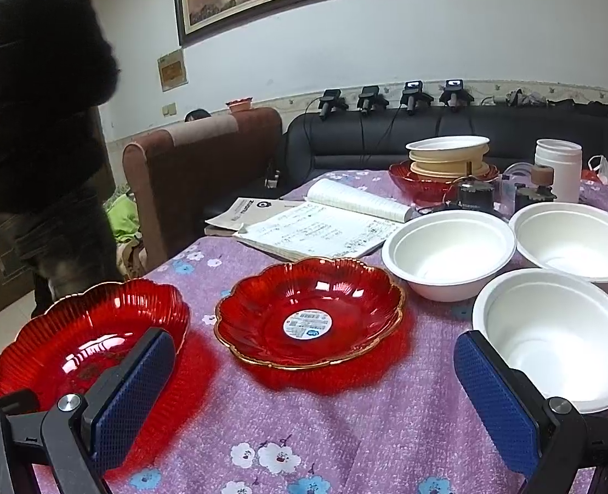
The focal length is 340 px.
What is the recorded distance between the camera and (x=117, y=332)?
0.282m

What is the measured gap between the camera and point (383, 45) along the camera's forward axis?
1466 millimetres

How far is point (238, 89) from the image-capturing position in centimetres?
196.9

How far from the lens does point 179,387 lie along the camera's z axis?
23.7cm

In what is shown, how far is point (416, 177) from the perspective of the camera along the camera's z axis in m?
0.558

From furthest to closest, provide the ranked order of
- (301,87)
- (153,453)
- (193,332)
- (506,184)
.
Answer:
(301,87)
(506,184)
(193,332)
(153,453)

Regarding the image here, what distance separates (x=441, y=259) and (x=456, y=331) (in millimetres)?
109

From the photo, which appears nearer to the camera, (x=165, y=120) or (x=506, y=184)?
(x=506, y=184)

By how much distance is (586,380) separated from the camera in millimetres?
163

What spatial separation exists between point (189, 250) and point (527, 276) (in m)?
0.422

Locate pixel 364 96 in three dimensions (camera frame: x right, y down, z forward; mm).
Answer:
(301, -749, 1545)

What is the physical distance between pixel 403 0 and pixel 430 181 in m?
1.432

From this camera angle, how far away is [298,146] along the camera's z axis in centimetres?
165.1

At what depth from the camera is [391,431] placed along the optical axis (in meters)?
0.181

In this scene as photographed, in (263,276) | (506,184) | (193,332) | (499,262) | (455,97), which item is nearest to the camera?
(499,262)

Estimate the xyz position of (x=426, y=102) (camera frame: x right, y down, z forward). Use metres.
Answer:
(0.588, -0.696, 1.447)

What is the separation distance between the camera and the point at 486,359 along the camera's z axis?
0.280ft

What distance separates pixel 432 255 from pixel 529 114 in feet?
4.367

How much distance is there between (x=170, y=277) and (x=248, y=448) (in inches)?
10.49

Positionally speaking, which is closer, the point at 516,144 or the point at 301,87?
the point at 516,144

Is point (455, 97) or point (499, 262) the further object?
point (455, 97)

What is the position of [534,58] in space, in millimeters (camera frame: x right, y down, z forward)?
(1100, -899, 1142)

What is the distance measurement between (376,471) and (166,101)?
8.905 feet
